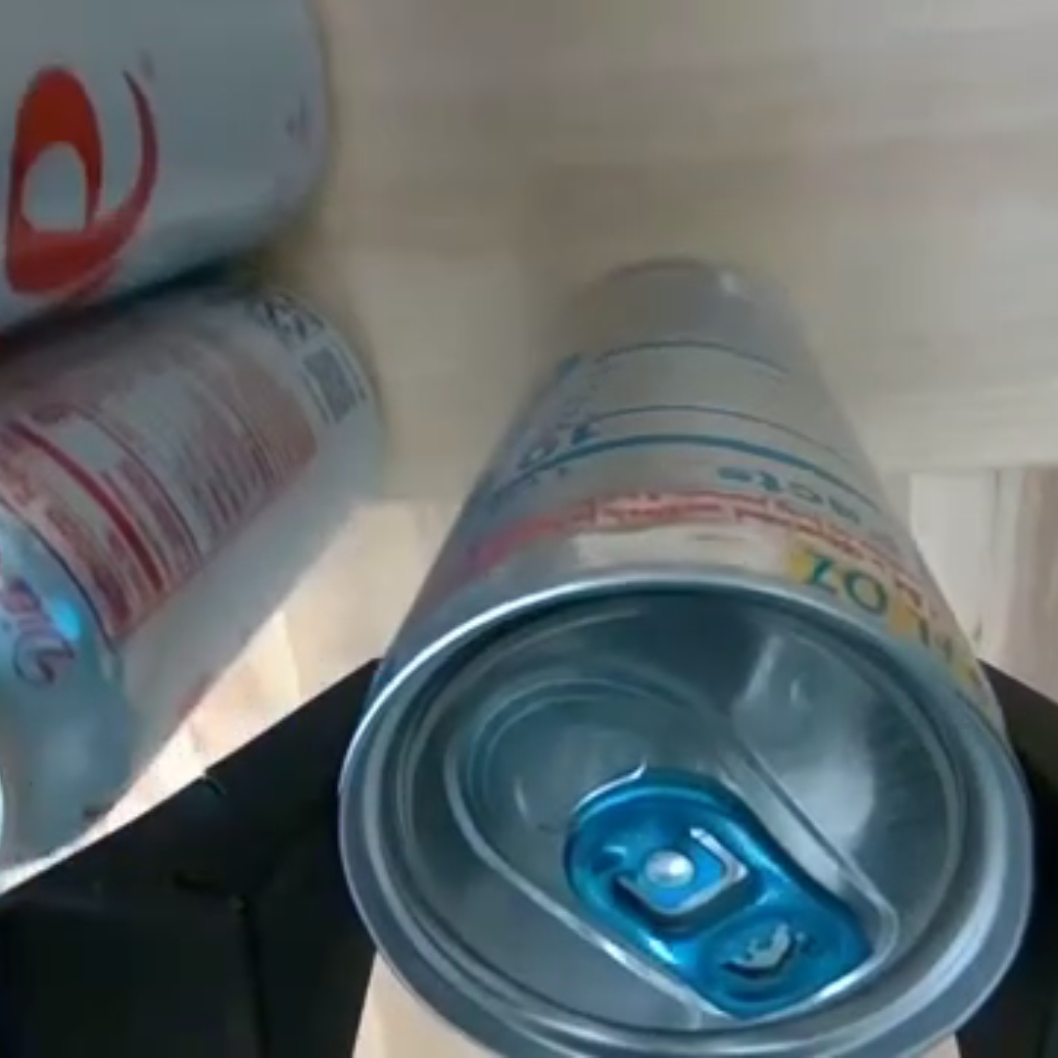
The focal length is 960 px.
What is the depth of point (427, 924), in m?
0.079
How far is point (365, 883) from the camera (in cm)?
7.0
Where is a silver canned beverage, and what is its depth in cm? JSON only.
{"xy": [689, 818], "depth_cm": 7.3}
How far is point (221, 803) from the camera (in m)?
0.070
